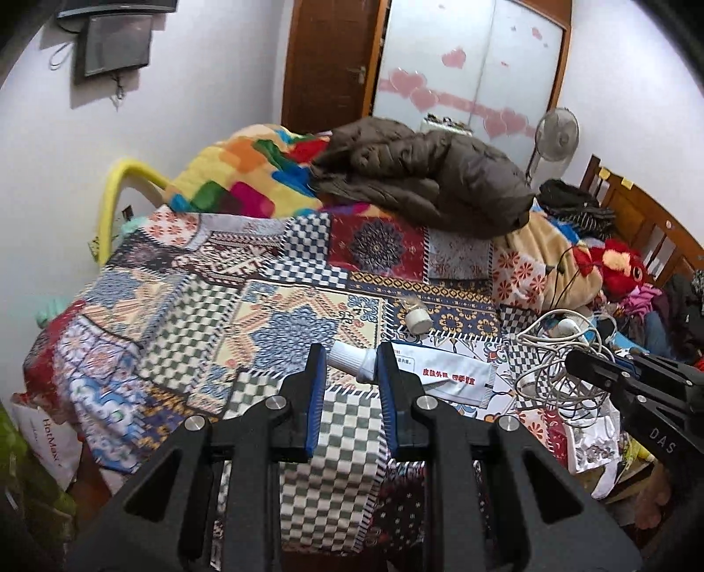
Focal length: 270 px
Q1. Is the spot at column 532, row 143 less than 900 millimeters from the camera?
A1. no

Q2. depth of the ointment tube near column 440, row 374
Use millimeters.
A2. Looks like 133 millimeters.

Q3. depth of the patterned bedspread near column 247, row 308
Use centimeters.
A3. It's 40 centimeters away.

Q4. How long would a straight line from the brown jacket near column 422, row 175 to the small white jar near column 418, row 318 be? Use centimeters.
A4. It's about 31 centimeters.

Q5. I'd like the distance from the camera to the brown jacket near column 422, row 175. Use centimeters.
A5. Looks like 52 centimeters.

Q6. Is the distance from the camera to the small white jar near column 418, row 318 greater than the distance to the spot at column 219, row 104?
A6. no

